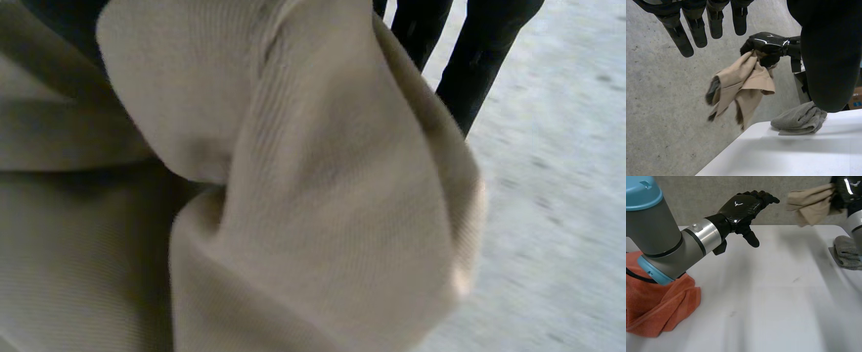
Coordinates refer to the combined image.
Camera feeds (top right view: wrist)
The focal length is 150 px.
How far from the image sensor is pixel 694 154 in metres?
0.625

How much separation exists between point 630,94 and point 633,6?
0.374 meters

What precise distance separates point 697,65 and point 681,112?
0.844 feet

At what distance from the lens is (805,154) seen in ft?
1.472

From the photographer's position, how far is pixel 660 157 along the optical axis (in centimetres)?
53.1

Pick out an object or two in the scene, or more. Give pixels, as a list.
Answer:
- beige cloth (740,88)

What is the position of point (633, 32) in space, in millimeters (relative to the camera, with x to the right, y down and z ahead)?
(-438, -228, 569)

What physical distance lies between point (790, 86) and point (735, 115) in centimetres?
88.2

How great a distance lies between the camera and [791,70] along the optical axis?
5.461 feet

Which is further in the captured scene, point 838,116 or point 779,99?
point 779,99

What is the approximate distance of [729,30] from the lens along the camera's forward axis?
101.1cm

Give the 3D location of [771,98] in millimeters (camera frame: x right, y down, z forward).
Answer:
(229, 74, 1211)

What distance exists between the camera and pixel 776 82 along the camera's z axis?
132.8 centimetres

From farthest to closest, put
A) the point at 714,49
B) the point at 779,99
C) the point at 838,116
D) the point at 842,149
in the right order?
1. the point at 779,99
2. the point at 714,49
3. the point at 838,116
4. the point at 842,149

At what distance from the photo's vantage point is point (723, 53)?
0.916 meters

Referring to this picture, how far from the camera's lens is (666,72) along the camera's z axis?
622 mm

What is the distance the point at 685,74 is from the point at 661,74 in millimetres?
109

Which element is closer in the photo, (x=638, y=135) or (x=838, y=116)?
(x=638, y=135)
